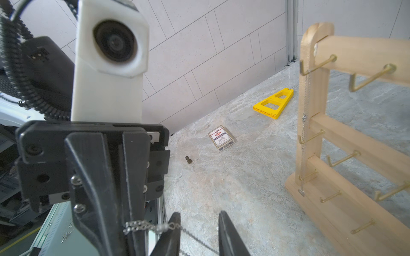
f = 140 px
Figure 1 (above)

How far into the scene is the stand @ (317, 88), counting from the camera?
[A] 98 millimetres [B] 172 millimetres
B

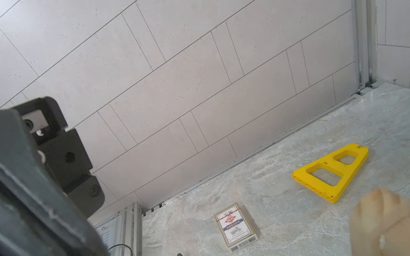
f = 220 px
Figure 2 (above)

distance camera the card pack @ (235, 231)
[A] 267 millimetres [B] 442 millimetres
B

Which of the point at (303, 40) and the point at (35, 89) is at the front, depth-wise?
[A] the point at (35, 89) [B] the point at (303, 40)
A

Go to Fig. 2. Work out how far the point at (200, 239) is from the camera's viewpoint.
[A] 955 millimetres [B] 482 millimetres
B

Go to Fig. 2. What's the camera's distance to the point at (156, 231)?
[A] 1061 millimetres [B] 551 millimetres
B

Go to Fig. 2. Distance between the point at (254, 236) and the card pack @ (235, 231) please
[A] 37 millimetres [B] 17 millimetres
A

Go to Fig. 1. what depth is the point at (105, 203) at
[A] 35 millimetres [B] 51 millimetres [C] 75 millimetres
C

